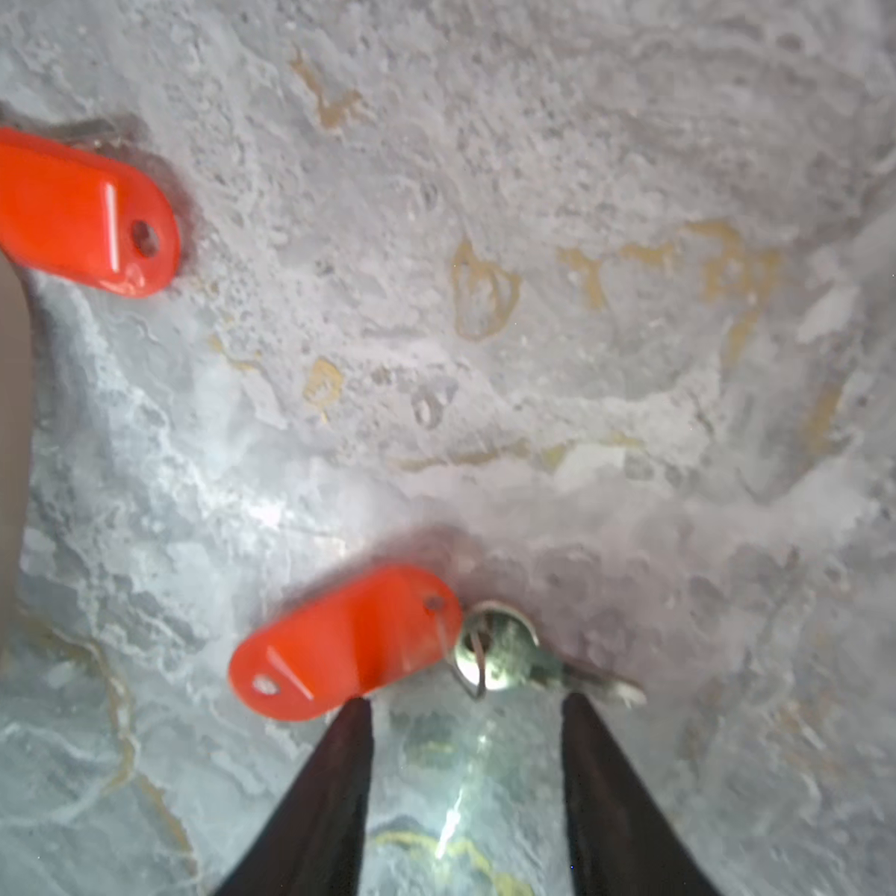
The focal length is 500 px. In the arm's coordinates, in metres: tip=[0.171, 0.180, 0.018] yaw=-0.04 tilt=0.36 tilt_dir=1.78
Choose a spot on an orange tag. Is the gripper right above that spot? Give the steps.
Orange tag: pixel (72, 213)
Spot straight below the gripper: (461, 692)
Offset right in the picture ≈ -0.068 m
Offset up in the picture ≈ 0.087 m
Picture right, in the arm's axes = (cos(yaw), sin(yaw)) = (cos(-0.04), sin(-0.04)) = (0.999, -0.040)
Picture up, in the arm's axes = (-sin(yaw), cos(yaw)) = (0.040, 0.999)
Move = offset right × picture right + offset up × picture up = -0.068 × (0.999, -0.040) + 0.087 × (0.040, 0.999) = (-0.064, 0.090) m
New position = tip + move = (0.171, 0.180) + (-0.064, 0.090) = (0.107, 0.270) m
Distance to move = √((-0.064)² + 0.090²) = 0.110 m
Lined up (within 0.02 m)? 0.110 ≥ 0.02, so no
